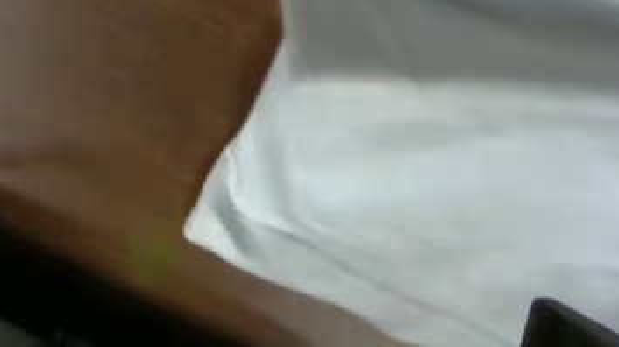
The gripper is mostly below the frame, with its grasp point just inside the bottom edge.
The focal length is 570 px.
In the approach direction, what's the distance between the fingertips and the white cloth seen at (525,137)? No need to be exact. Along the gripper's pointing direction, the white cloth lies ahead of the fingertips by 8 cm.
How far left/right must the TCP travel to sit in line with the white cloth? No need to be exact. Measured sideways from the fingers, the position of the white cloth is 8 cm right.
